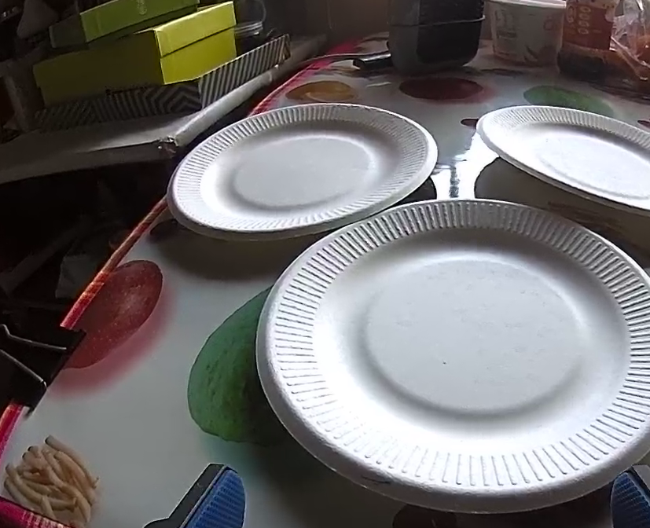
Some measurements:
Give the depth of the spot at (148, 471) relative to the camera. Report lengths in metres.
Approx. 0.164 metres.
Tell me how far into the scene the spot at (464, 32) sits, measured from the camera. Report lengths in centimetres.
Approx. 48.2 centimetres.
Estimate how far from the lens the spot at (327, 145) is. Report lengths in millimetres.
Approx. 344 millimetres.
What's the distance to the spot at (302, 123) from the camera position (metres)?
Approx. 0.370 metres.
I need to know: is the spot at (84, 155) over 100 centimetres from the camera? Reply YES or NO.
NO.
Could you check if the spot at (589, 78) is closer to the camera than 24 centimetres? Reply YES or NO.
NO.
